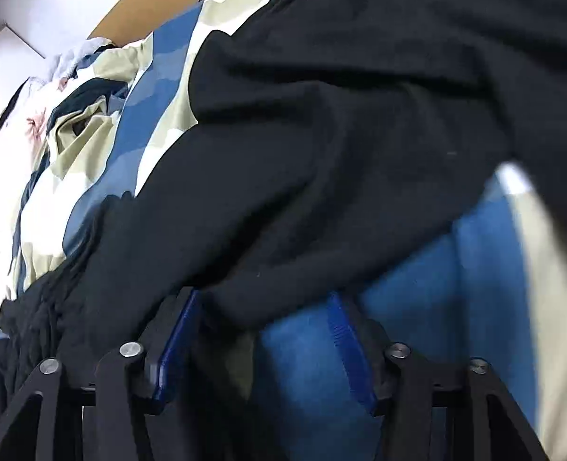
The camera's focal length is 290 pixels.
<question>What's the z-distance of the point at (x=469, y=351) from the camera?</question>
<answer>About 8.6 cm.</answer>
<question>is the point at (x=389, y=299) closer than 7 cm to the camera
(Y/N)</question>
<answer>N.</answer>
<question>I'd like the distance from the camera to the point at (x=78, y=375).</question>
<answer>About 5.9 cm.</answer>
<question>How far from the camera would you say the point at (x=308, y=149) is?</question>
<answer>About 13.0 cm.</answer>
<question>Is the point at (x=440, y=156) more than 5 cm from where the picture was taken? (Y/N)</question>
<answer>Y.</answer>
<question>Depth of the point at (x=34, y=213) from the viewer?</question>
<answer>About 32.8 cm.</answer>
